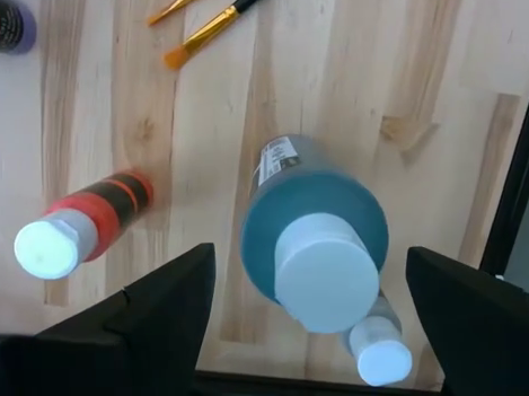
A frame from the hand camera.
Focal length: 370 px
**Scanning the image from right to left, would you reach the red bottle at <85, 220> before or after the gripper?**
after

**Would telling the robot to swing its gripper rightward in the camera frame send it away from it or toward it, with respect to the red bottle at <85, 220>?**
away from it

